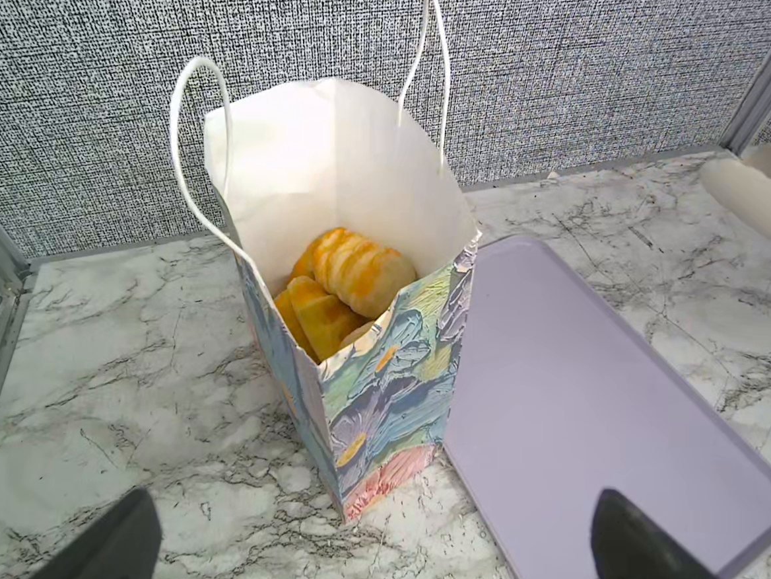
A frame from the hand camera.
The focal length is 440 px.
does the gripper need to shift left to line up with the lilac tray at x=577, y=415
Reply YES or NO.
NO
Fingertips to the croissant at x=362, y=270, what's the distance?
11.1 inches
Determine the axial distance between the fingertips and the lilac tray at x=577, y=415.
10.8 inches
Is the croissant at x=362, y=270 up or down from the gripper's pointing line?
down
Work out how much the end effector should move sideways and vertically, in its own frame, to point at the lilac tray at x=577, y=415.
right 8.5 inches; down 9.7 inches
